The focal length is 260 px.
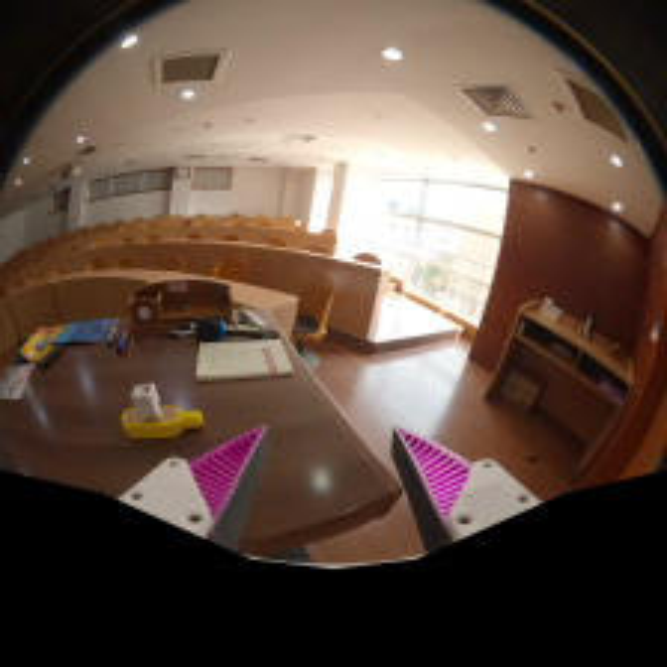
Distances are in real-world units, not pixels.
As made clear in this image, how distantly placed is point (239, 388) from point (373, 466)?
13.93 inches

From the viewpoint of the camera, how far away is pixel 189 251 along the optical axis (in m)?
2.836

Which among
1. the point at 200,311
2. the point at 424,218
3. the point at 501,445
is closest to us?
the point at 200,311

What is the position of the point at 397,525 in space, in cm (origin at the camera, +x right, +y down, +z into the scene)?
(34.9, 105.9, 109.9)

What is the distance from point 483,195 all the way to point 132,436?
15.348 feet

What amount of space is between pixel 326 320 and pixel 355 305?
664 mm

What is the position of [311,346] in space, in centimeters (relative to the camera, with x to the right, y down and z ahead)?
(-25.6, 16.2, 294.4)

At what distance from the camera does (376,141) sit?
281.1 cm

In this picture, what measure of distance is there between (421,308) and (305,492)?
4497 millimetres

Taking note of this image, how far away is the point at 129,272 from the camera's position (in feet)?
6.434

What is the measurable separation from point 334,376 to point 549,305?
2414 mm

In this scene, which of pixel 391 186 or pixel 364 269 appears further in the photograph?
pixel 391 186

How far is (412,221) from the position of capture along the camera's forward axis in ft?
15.637

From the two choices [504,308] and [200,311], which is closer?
[200,311]

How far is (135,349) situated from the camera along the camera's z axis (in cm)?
62.6

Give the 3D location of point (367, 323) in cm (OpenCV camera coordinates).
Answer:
(37.6, -10.6, 287.8)

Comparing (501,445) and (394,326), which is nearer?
(501,445)

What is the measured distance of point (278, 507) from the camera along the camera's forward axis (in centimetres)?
32.9

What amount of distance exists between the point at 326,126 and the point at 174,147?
2.838 metres

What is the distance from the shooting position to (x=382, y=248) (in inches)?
222.35

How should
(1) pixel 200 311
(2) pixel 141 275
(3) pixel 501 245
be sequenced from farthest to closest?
1. (3) pixel 501 245
2. (2) pixel 141 275
3. (1) pixel 200 311

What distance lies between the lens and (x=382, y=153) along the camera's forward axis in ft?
11.355

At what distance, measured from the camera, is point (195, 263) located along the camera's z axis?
2.895m
